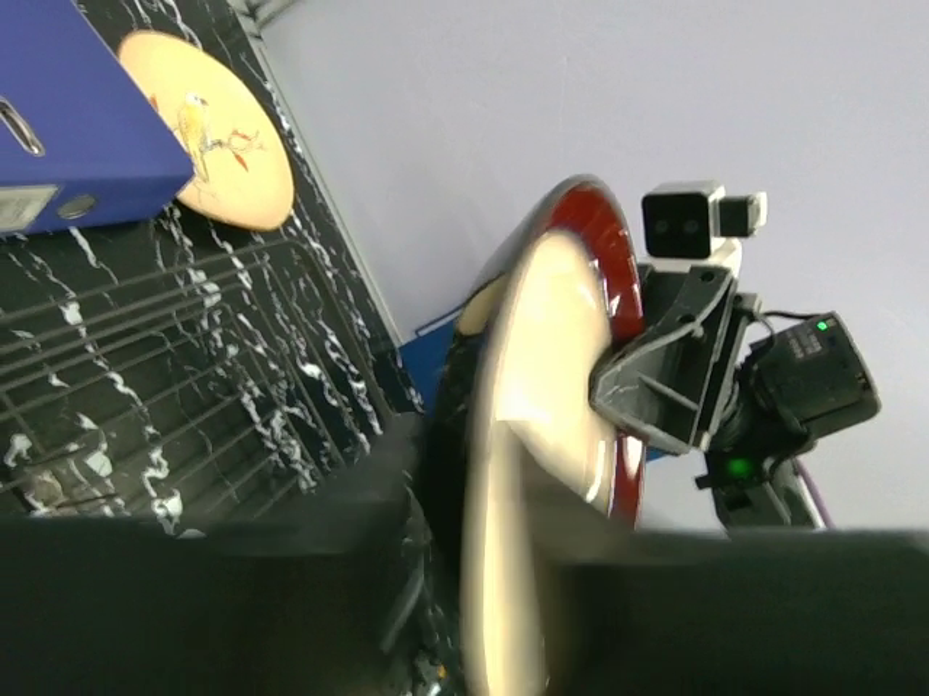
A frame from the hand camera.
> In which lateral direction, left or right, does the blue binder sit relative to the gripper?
left
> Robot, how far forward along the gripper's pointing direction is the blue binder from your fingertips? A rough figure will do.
10 inches
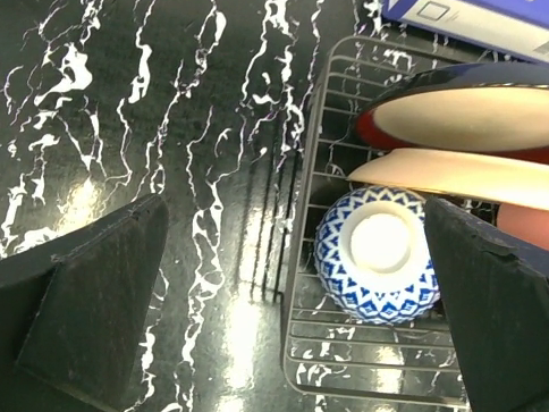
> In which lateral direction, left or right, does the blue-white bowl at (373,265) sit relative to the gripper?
right
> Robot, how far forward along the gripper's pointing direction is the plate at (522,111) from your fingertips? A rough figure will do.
6 inches
